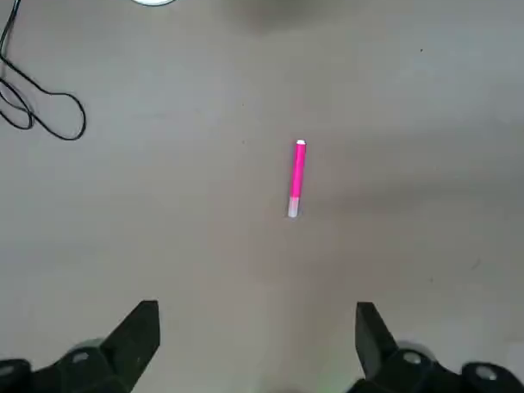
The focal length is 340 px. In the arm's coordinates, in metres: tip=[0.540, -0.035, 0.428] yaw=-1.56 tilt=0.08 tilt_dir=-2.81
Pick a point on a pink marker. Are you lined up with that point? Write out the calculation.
Pink marker: at (296, 178)
Where the gripper would land: (270, 179)
Offset right in the picture: about 0.044 m
Offset up in the picture: about 0.002 m
Picture right, in the arm's axes = (cos(yaw), sin(yaw)) = (cos(-1.56), sin(-1.56)) = (0.011, -1.000)
Picture up, in the arm's axes = (-sin(yaw), cos(yaw)) = (1.000, 0.011)
Move = offset right * picture right + offset up * picture up = 0.044 * (0.011, -1.000) + 0.002 * (1.000, 0.011) = (0.002, -0.044) m
Target = tip + move = (0.540, -0.035) + (0.002, -0.044) = (0.542, -0.079) m
Distance to move = sqrt(0.002^2 + (-0.044)^2) = 0.044 m
Lined up (within 0.02 m)? 0.044 >= 0.02, so no
